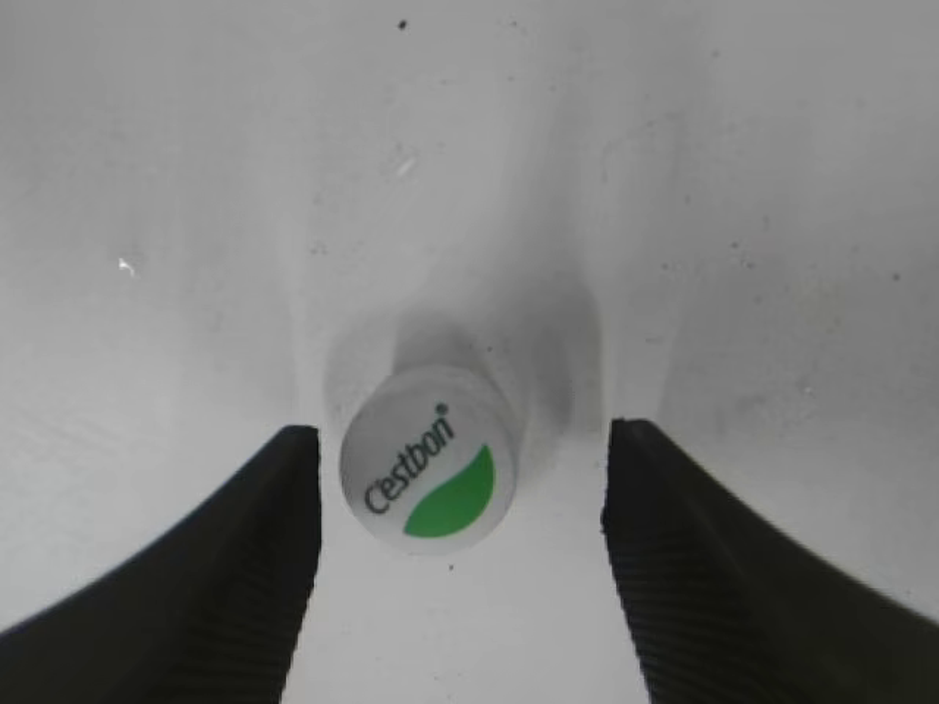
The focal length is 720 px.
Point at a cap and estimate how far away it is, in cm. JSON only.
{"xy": [427, 478], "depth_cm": 11.9}
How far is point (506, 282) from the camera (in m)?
0.122
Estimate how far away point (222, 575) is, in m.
0.077
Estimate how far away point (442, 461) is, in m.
0.118
